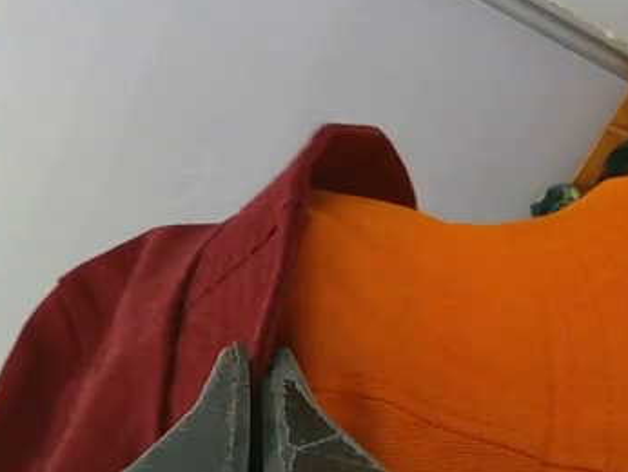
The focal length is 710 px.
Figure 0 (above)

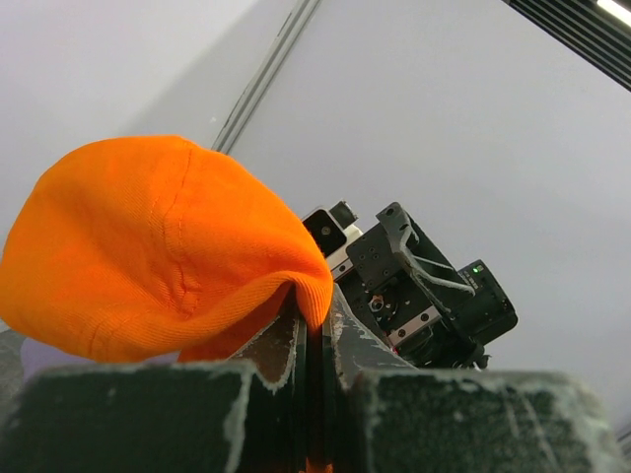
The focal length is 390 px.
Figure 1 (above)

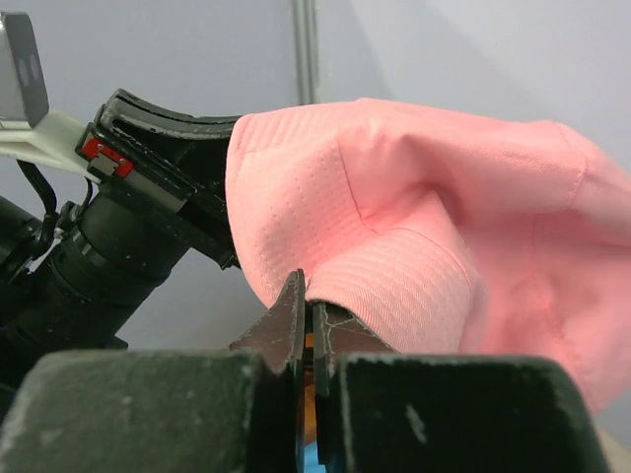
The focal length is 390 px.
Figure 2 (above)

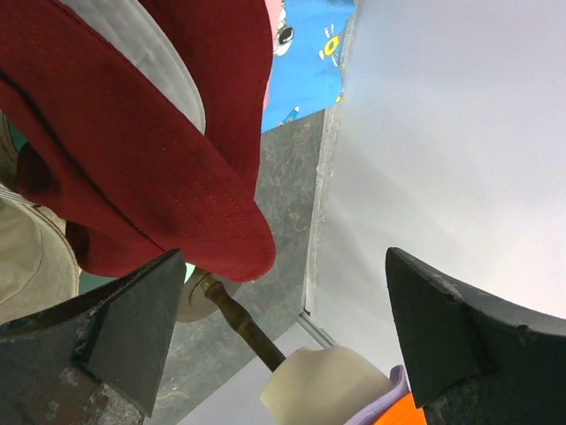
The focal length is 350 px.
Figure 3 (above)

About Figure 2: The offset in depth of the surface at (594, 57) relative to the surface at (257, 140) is 164 mm.
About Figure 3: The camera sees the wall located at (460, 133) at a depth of 425 mm.
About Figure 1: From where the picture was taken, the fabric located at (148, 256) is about 134 mm away.
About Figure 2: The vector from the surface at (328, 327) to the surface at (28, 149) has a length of 162 mm.
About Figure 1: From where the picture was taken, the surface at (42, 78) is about 437 mm away.
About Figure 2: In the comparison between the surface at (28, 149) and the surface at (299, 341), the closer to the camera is the surface at (299, 341).
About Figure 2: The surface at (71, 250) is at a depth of 197 mm.
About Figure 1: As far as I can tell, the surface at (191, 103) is 698 mm from the camera.
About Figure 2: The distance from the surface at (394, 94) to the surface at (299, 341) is 567 mm.
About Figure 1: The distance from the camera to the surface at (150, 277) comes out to 135 mm.
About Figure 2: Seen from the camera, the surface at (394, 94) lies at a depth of 580 mm.
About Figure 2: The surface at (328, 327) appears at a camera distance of 89 mm.
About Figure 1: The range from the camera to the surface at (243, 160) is 893 mm.
